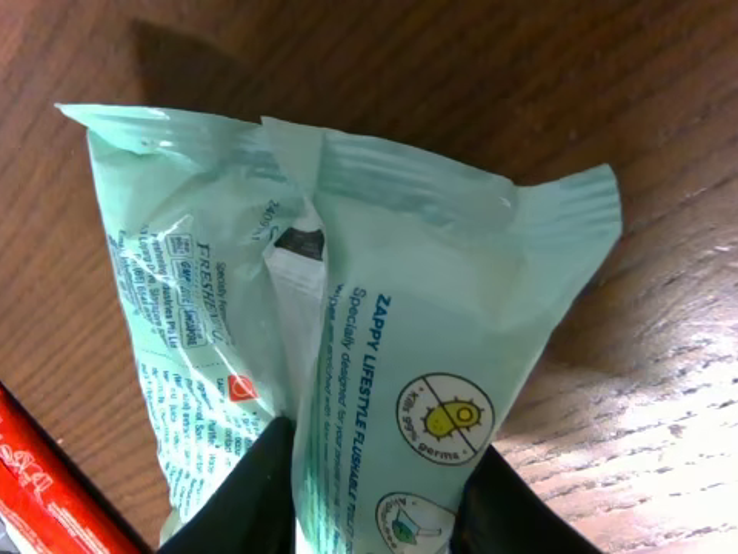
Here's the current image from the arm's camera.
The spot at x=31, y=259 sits 12.1 centimeters from the camera.
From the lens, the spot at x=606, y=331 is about 8.5 centimeters away.
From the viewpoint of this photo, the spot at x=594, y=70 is 7.1 centimeters away.
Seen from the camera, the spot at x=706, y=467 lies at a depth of 8.8 centimeters.
